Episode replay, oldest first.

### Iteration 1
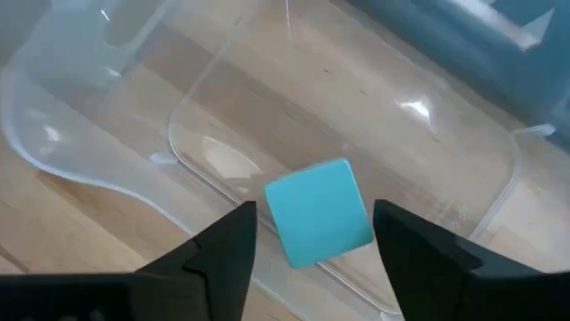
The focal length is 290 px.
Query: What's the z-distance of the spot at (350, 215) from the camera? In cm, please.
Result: 9.8

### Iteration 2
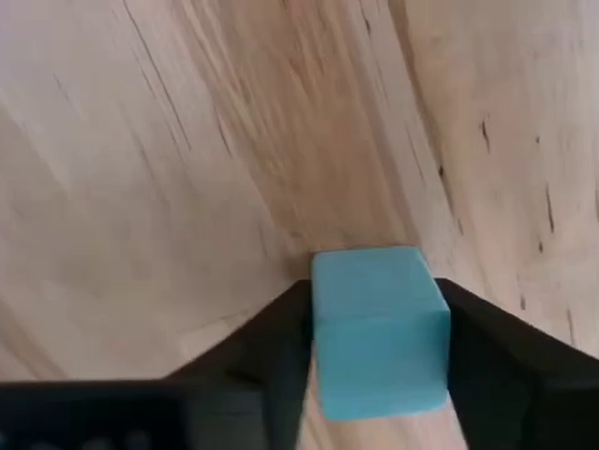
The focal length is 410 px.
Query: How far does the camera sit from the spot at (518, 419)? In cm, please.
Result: 6.0
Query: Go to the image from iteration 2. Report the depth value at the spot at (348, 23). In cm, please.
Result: 9.2
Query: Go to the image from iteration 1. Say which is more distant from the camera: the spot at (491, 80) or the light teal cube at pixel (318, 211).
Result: spot at (491, 80)
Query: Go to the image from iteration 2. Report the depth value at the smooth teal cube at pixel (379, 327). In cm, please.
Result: 8.4
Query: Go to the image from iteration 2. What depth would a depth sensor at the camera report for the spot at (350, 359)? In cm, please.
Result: 8.6
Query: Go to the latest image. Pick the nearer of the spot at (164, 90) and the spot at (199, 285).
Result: spot at (164, 90)
